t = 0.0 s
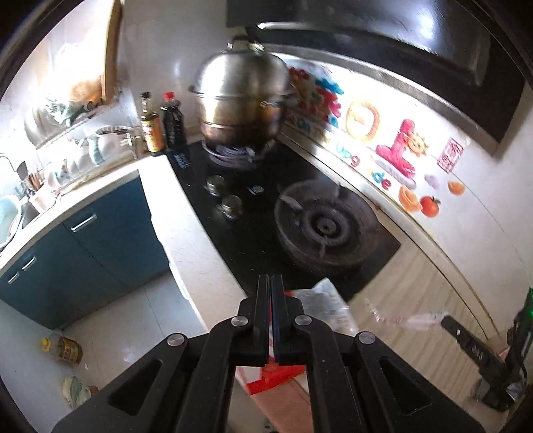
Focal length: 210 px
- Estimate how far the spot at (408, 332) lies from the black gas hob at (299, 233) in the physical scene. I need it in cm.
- The distance is about 35.7 centimeters.
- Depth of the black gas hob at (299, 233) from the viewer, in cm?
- The depth is 45.3 centimeters.
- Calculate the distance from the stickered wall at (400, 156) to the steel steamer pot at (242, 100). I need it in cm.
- My estimate is 45.1 centimeters.
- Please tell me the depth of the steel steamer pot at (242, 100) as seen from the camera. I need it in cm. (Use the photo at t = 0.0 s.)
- Maybe 46.4 centimeters.
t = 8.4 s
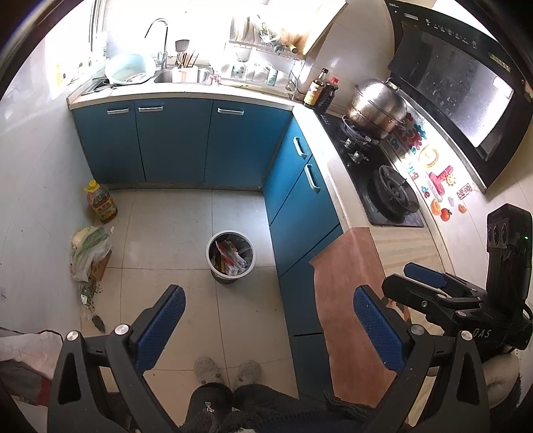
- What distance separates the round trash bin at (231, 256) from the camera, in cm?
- It's about 103.0 centimeters away.
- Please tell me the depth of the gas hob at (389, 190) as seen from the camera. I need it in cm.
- Depth: 70.7 centimeters.
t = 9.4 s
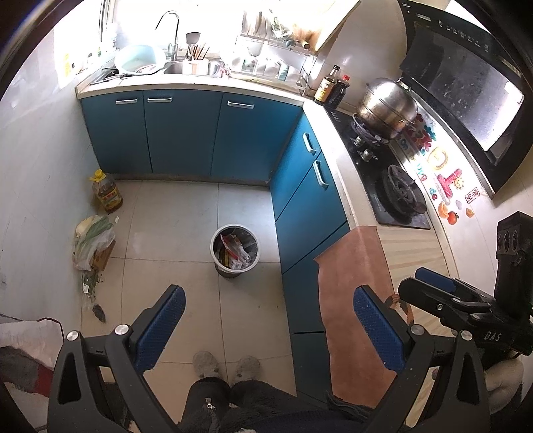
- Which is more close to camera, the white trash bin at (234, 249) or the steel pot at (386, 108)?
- It looks like the steel pot is nearer.
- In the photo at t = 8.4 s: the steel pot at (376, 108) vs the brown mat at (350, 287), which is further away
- Looks like the steel pot.
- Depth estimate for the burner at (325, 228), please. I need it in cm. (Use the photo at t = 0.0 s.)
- Looks like 46.6 centimeters.
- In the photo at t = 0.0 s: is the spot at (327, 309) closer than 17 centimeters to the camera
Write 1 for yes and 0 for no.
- 0
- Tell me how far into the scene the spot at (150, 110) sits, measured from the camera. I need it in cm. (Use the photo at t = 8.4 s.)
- Roughly 76.5 centimeters.
